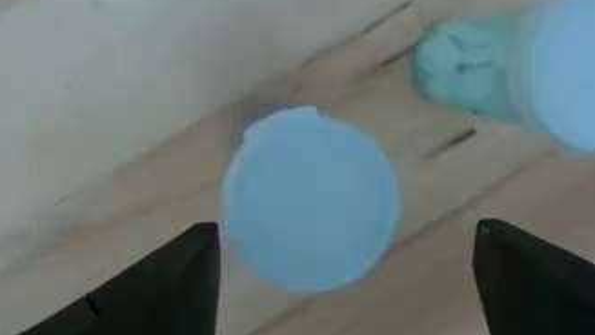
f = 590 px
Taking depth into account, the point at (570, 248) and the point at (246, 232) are 11 centimeters apart.
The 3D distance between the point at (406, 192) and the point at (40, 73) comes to 9 centimeters.
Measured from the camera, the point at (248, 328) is 15 centimeters away.
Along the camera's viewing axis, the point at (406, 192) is 15 centimeters out.
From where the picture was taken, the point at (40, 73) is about 14 centimeters away.
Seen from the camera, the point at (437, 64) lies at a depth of 14 centimeters.
